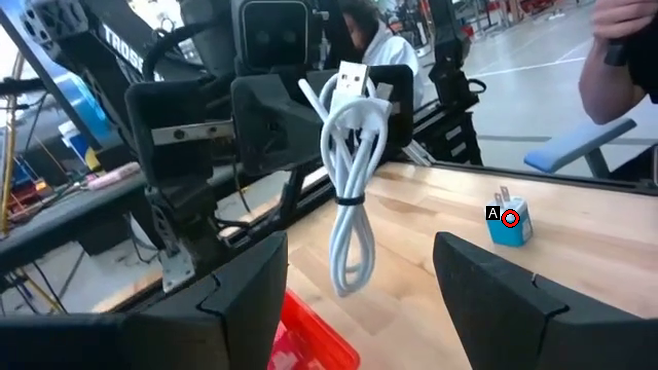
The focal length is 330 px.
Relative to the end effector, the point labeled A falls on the right.
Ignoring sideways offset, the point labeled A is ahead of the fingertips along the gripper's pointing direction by 18.3 cm.
